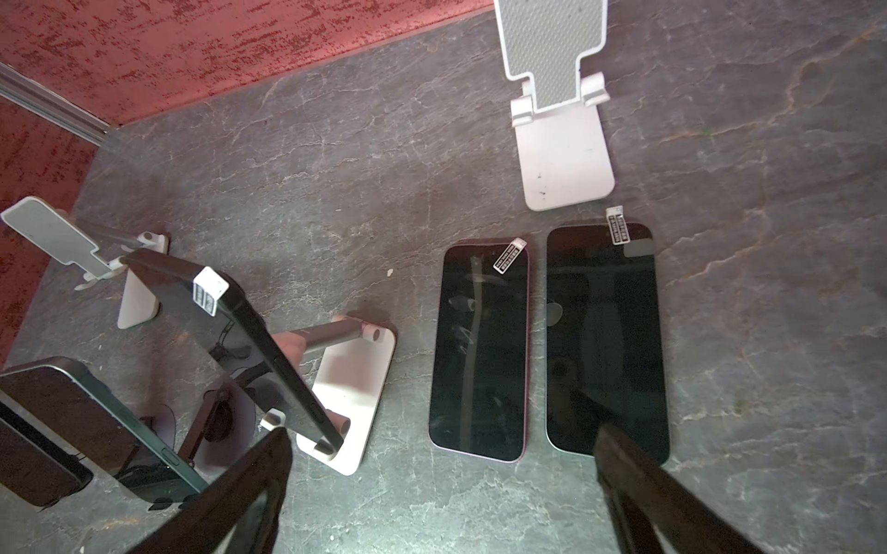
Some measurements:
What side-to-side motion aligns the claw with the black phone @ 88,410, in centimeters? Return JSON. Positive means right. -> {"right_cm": -23.4}
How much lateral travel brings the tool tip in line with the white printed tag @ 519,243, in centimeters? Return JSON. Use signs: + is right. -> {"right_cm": 6.2}
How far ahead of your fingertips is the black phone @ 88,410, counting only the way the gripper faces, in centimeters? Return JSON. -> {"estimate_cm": 8.2}
